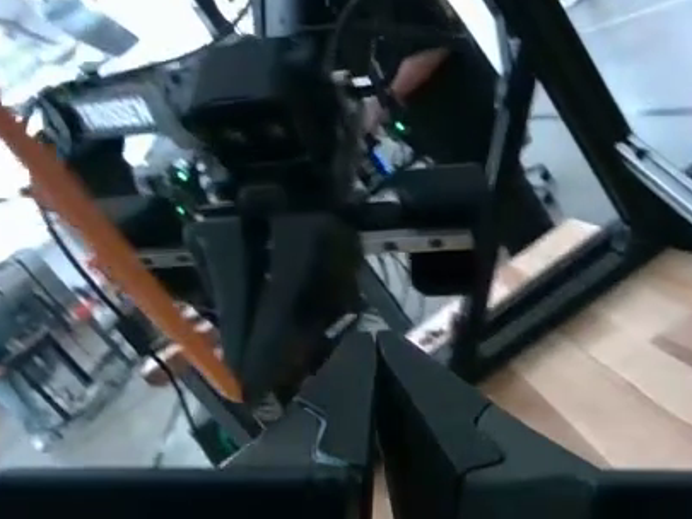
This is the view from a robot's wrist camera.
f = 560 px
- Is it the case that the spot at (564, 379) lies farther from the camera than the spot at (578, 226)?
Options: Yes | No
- No
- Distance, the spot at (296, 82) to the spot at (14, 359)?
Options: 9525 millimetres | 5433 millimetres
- 5433 millimetres
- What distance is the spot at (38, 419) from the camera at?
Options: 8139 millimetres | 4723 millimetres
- 4723 millimetres
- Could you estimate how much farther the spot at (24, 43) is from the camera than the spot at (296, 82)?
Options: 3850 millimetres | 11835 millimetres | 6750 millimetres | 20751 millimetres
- 3850 millimetres
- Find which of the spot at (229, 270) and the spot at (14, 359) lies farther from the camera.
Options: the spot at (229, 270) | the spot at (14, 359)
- the spot at (14, 359)
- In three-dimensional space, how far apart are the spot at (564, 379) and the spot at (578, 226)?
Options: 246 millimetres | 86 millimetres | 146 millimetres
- 246 millimetres
